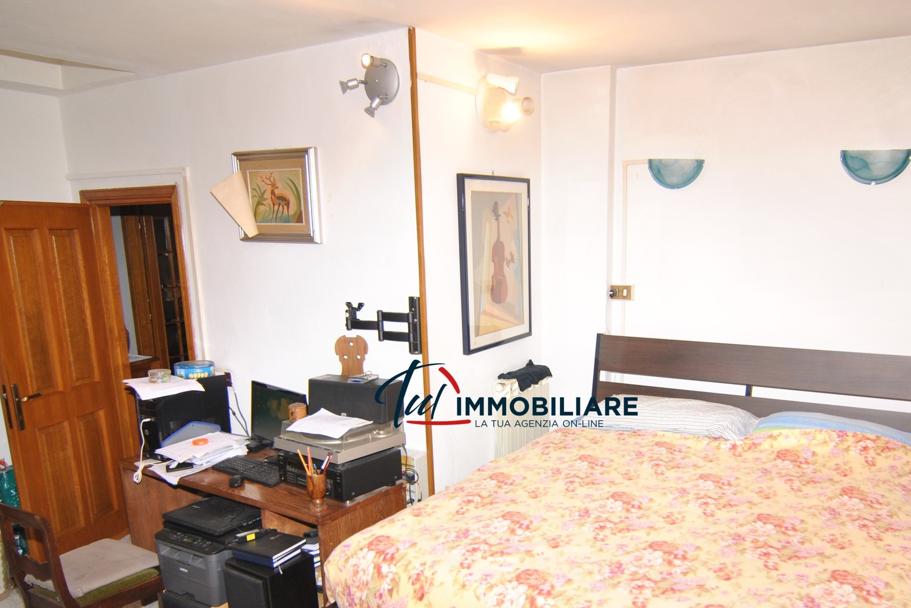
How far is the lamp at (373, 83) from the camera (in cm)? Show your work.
Edge pixels: (397, 70), (364, 109)
Physical span ≈ 22.4 cm
Span in the image = √((397 - 364)² + (109 - 70)²) = 51 px
Focal length ≈ 650 px
Depth = focal length × physical span / span in the image = 650 × 22.4 / 51 = 285.5 cm
